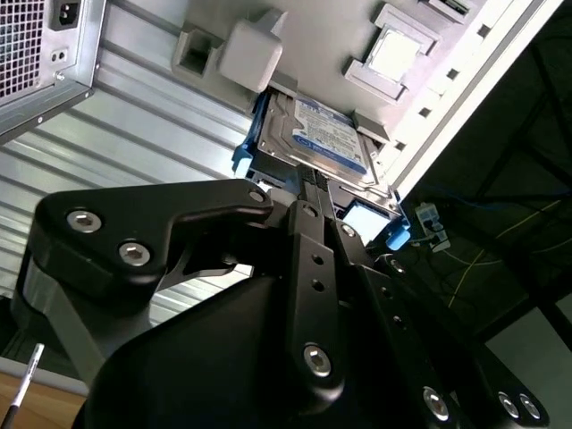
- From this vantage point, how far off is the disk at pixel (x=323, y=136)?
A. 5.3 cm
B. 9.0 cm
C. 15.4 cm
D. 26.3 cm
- D.
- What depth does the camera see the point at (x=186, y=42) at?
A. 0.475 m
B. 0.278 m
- B.
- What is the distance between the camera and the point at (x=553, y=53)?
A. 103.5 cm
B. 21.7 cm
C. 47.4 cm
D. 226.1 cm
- A.
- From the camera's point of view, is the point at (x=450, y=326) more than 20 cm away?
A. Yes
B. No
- B.
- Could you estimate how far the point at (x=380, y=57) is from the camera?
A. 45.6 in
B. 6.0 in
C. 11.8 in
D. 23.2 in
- C.
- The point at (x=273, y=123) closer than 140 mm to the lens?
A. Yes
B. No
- B.
